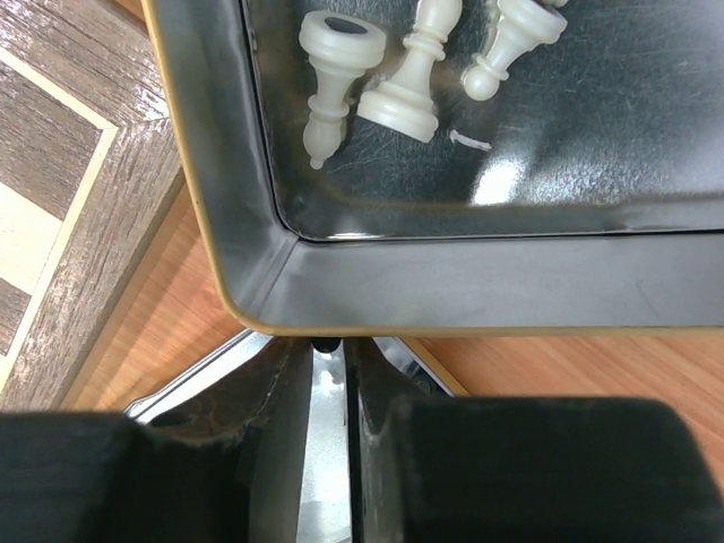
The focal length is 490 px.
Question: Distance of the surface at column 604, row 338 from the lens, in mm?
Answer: 157

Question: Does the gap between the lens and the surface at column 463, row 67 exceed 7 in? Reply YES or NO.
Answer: NO

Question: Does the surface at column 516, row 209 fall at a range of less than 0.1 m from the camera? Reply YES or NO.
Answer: NO

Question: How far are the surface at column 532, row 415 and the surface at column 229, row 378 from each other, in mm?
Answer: 74

